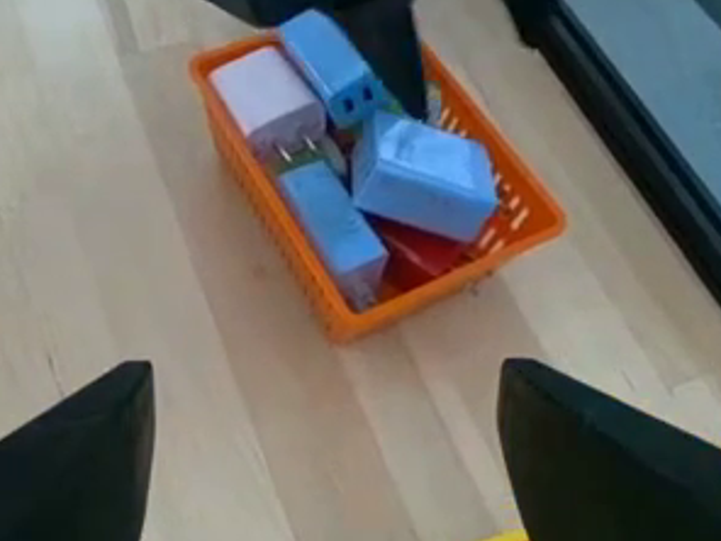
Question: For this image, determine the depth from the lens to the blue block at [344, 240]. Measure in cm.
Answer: 33.5 centimeters

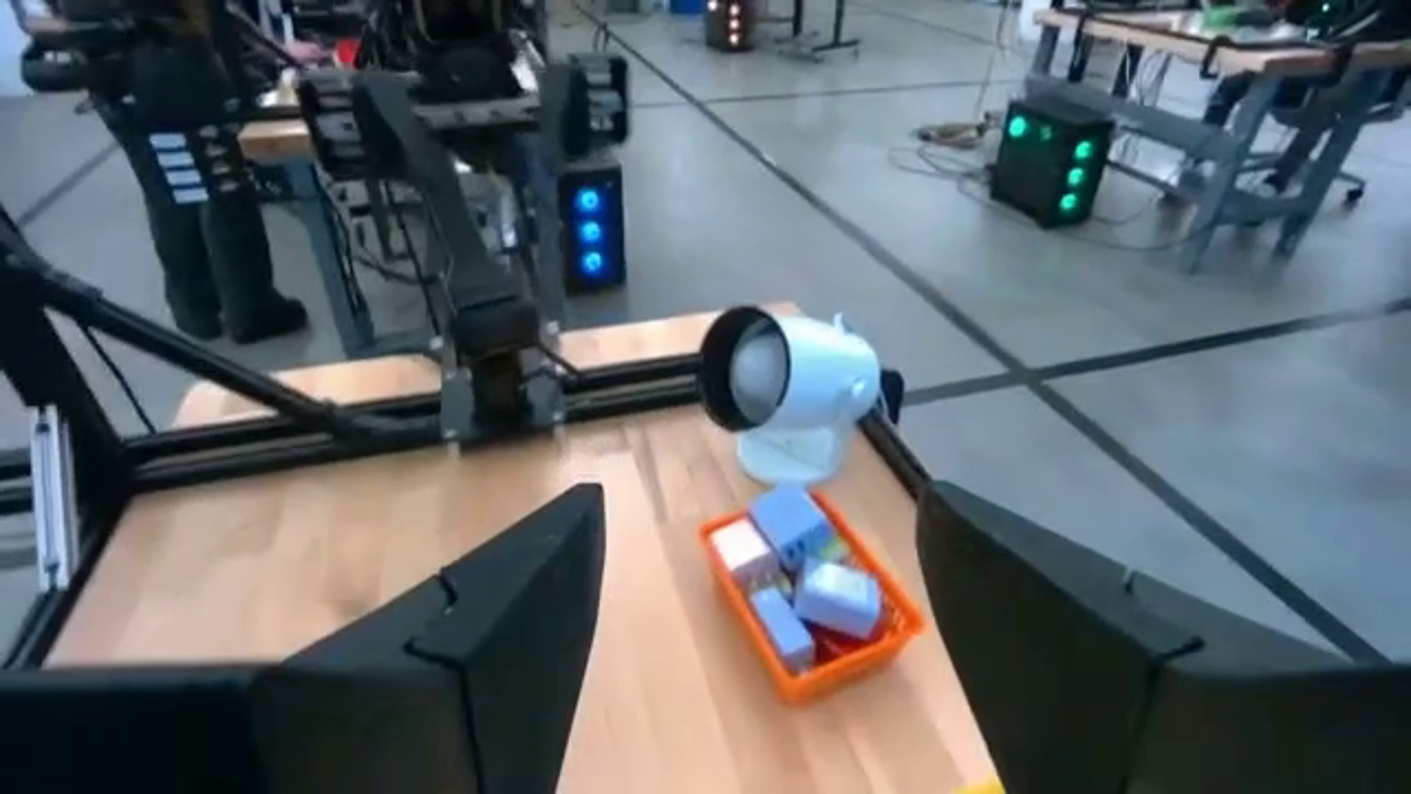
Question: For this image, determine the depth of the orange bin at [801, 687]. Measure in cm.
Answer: 48.0 centimeters

